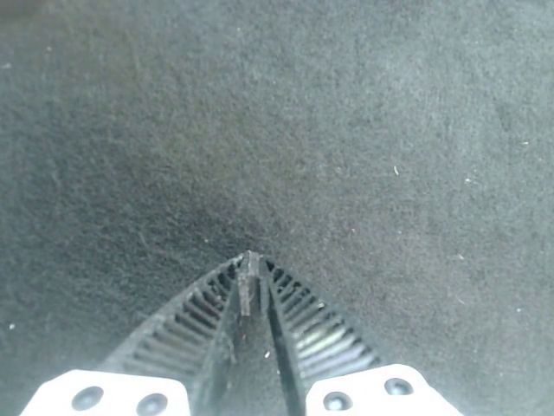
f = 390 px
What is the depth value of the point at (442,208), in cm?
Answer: Around 13.2 cm
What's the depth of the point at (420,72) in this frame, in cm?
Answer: Around 13.3 cm
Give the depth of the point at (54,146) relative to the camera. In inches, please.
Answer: Around 4.6 in
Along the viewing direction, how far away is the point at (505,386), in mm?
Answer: Around 133 mm
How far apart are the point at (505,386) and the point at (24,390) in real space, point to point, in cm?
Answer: Around 15.2 cm
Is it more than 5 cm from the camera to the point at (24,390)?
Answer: Yes
